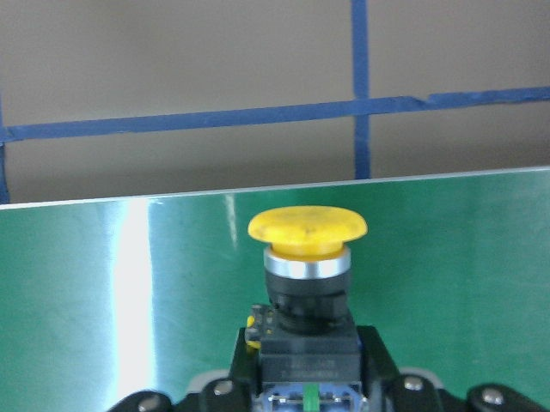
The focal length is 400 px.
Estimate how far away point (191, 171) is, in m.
0.27
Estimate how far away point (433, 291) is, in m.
0.19
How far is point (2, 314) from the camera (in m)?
0.21
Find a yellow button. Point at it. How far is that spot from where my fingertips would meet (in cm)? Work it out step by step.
Where the fingertips would meet: at (306, 349), depth ≈ 16.0 cm
Yellow button: at (314, 232), depth ≈ 13.7 cm
Forward = object depth − fingertip depth = 13.7 − 16.0 = -2.3 cm
Right of the fingertips ≈ 0.1 cm
Down from the fingertips ≈ -4.9 cm
Distance = √(forward² + right² + down²) = √((-2.3)² + 0.1² + (-4.9)²) = 5.4 cm
